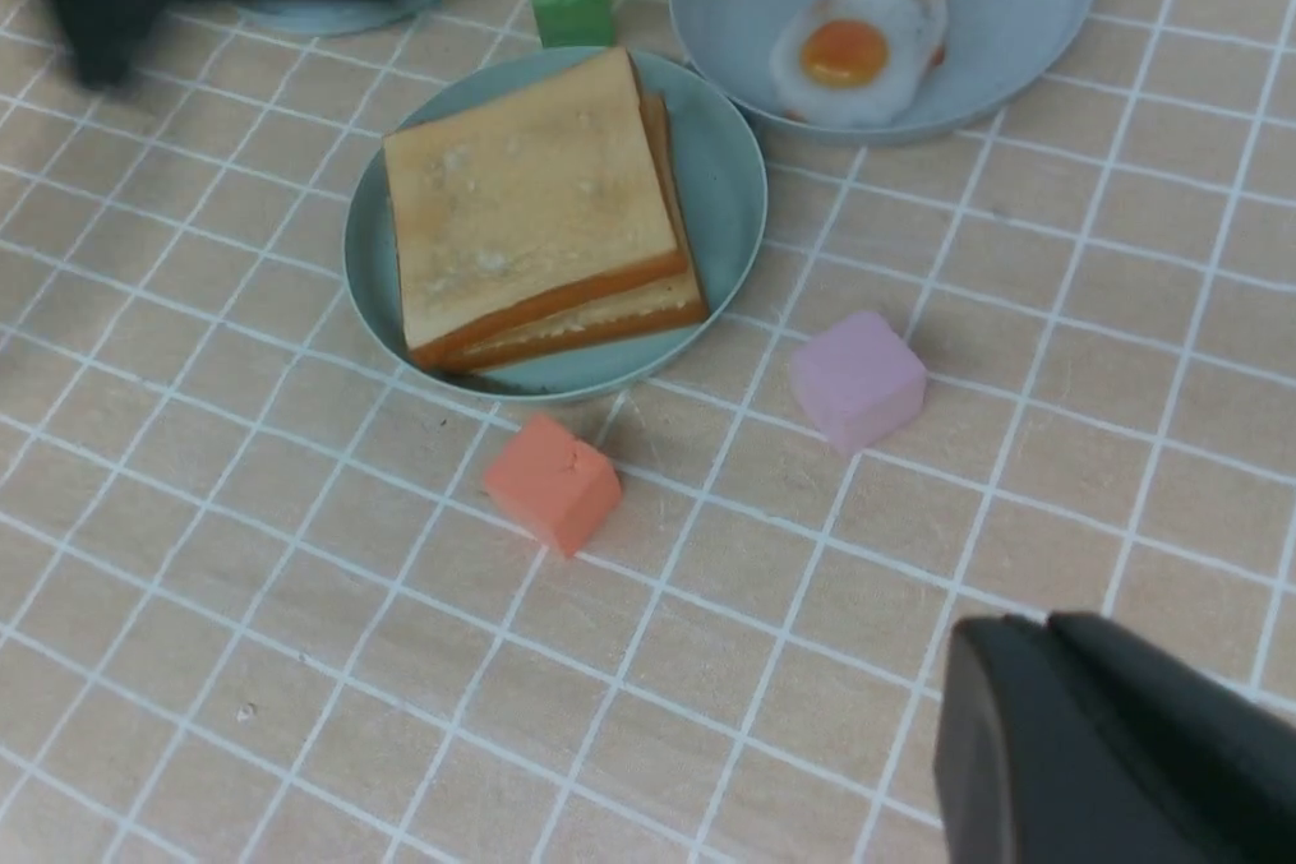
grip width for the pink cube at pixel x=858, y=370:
44 millimetres
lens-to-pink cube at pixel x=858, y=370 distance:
417 millimetres
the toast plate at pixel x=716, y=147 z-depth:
510 millimetres
